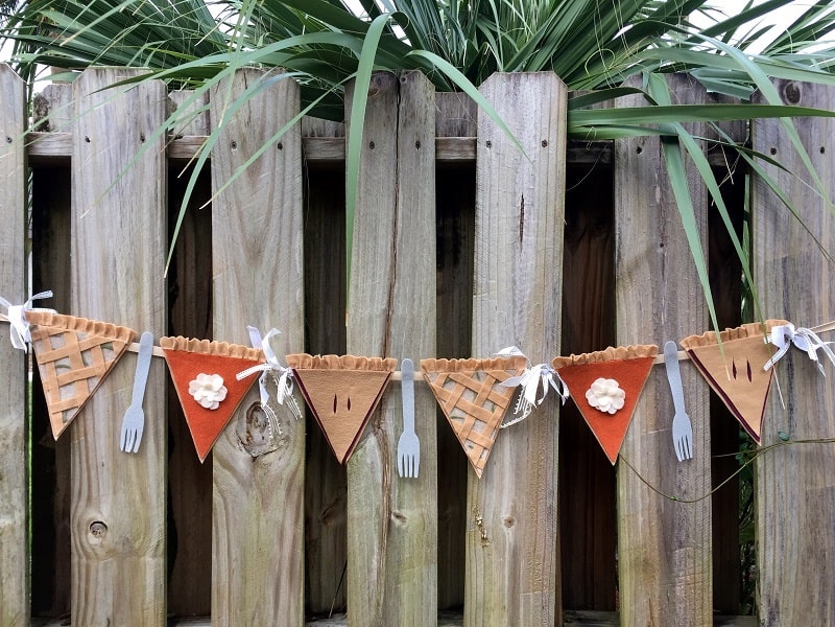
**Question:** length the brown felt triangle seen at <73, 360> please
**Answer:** About 0.18 m.

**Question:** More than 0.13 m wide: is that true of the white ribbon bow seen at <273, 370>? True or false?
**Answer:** False.

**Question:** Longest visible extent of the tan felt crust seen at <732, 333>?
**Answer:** About 0.17 m.

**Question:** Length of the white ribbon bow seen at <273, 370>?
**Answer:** About 0.15 m.

